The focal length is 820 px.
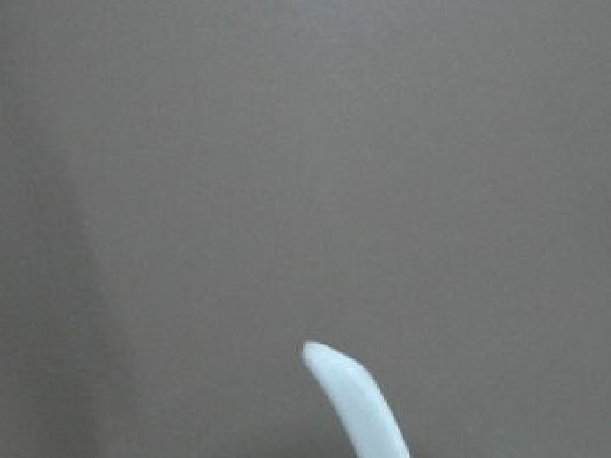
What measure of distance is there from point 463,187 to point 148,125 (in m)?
0.109

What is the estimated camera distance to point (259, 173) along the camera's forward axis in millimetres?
274

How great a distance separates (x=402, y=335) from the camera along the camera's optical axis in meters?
0.276

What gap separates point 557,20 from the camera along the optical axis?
0.989 ft

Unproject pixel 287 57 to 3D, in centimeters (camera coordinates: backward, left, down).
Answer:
(-28.1, 0.6, -5.9)

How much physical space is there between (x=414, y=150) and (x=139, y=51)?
9.8 cm

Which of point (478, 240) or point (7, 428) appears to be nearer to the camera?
point (7, 428)

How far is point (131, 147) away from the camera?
26.8 centimetres

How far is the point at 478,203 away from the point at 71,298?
0.139 metres

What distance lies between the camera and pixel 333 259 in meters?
0.275

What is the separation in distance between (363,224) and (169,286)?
6.7cm

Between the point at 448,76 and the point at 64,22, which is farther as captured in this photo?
the point at 448,76

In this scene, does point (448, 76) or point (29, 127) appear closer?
point (29, 127)

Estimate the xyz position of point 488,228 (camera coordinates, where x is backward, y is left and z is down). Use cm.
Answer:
(-28.7, -6.5, 0.0)

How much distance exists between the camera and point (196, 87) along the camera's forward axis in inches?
10.80

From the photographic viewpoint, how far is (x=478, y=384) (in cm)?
27.9

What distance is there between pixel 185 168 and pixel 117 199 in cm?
2.4

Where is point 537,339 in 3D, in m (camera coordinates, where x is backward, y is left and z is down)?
(-0.285, -0.082, 0.039)

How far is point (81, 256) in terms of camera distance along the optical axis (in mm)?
262

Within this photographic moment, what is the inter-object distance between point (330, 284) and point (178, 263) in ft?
0.163

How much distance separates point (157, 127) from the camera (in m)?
0.270
